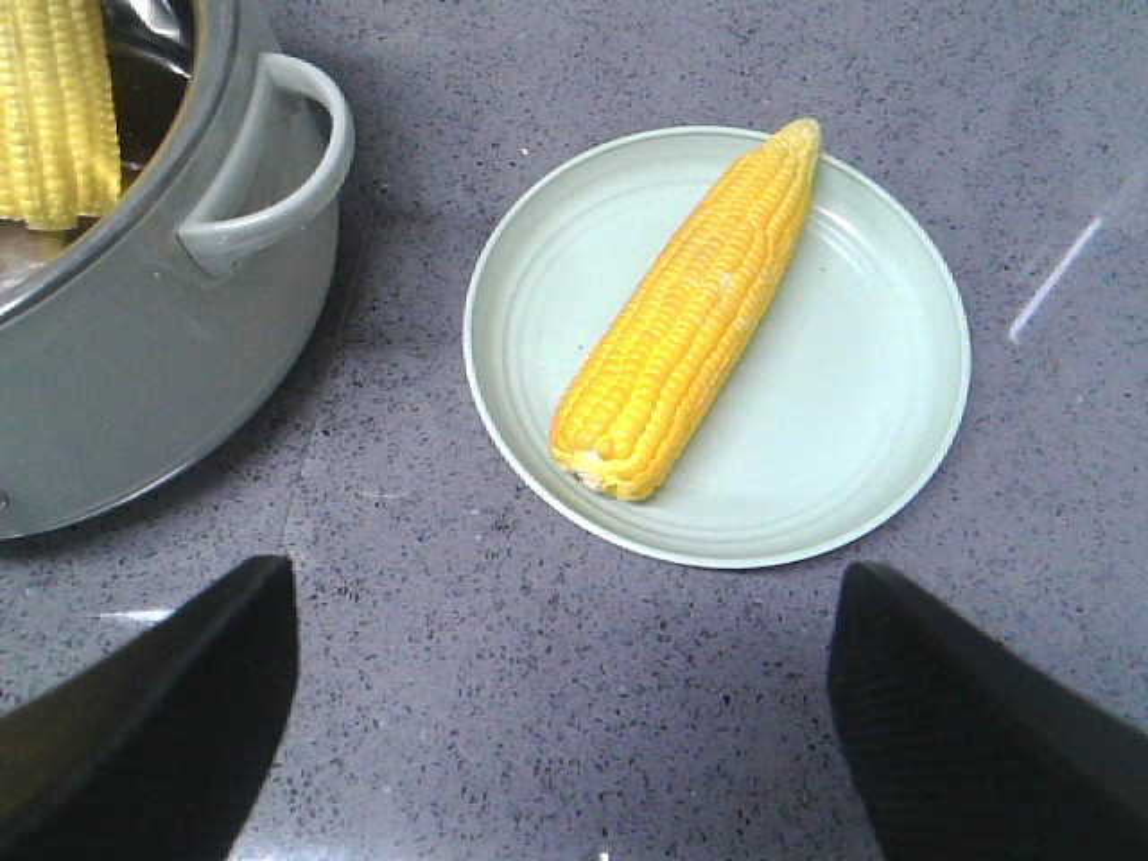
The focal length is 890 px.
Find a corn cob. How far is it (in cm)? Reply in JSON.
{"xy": [643, 390], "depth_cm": 31.0}
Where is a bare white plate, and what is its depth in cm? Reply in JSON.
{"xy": [834, 420], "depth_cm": 35.1}
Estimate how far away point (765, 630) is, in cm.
32.6
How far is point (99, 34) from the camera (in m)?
0.31
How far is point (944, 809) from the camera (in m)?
0.09
